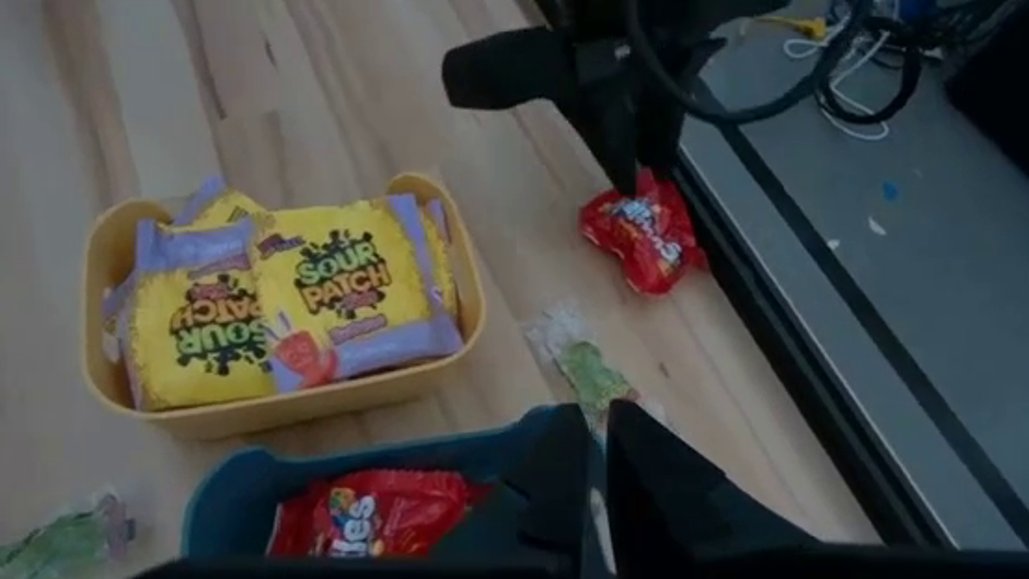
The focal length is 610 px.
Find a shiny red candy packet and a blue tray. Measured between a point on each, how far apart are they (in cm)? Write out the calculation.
Shiny red candy packet: pixel (638, 227), depth ≈ 34.4 cm
Blue tray: pixel (253, 479), depth ≈ 22.7 cm
Difference across the image ≈ 20.2 cm
Depth difference = 34.4 - 22.7 = 11.7 cm
Total distance = √(difference across the image² + depth difference²) = √(20.2² + 11.7²) = 23.3 cm
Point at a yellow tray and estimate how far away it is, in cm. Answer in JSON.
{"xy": [208, 422], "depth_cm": 23.5}
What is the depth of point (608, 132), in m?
0.308
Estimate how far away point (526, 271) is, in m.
0.345
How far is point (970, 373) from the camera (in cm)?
146.7
